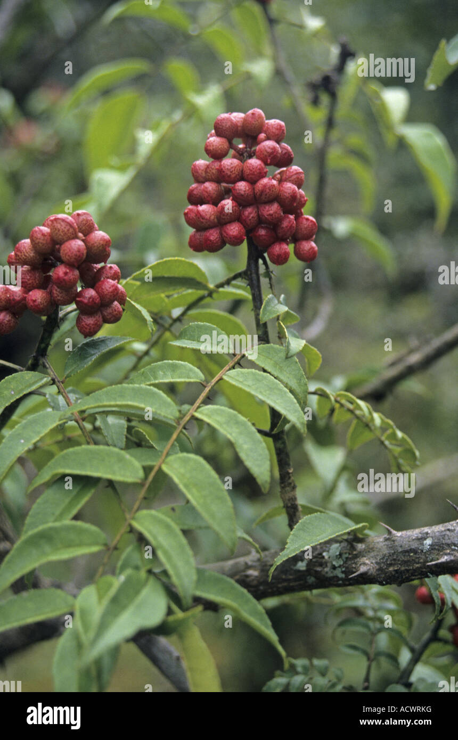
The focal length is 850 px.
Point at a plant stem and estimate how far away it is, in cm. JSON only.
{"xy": [275, 417], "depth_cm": 28.3}
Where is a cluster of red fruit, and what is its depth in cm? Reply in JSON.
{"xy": [249, 191], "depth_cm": 27.9}
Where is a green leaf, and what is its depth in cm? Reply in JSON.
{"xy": [91, 466], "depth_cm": 23.7}
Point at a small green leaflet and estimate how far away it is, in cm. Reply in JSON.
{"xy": [315, 534], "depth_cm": 26.3}
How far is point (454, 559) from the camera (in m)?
0.259
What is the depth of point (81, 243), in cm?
25.9
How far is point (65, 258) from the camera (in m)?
0.259
